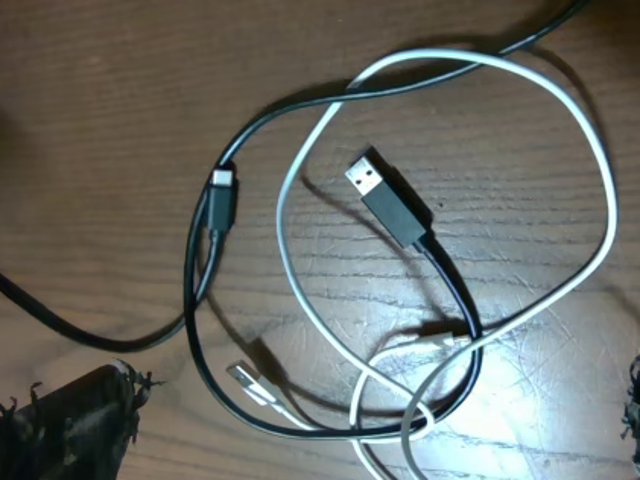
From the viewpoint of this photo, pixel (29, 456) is 6.9 cm away.
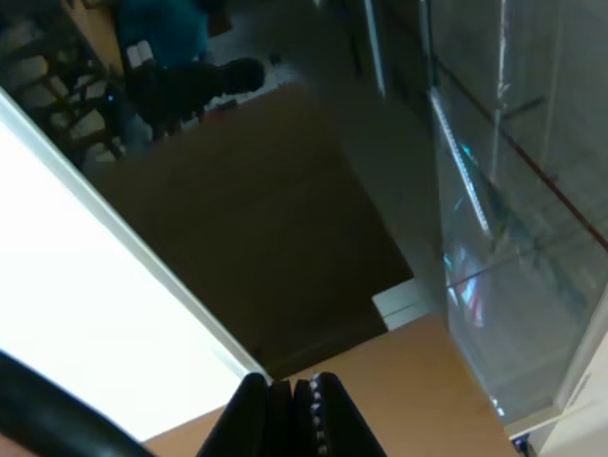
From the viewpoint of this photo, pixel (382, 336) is 105.7 cm away.
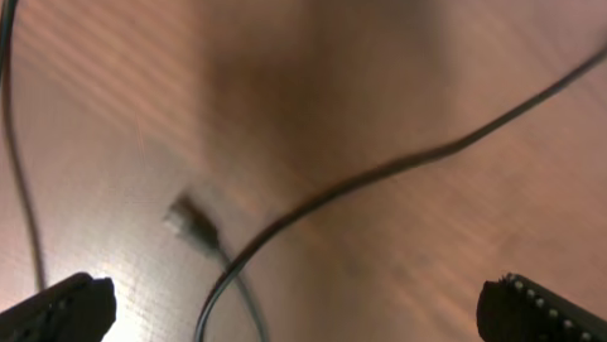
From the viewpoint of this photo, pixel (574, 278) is 29.8 cm away.
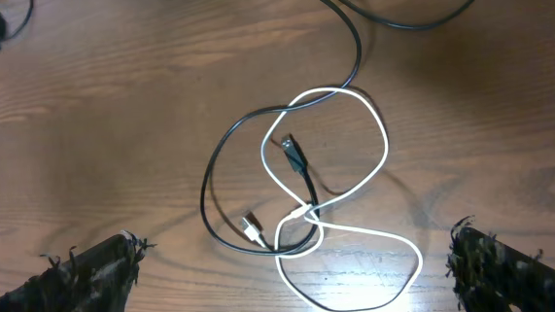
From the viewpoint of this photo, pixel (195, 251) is 38.1 cm away.
